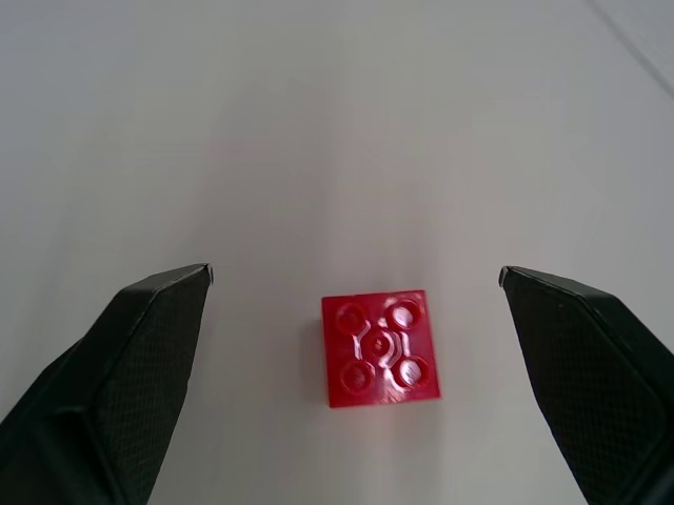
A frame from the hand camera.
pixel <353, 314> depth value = 0.121 m
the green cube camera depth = No green cube in view
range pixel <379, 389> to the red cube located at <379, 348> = 0.011 m
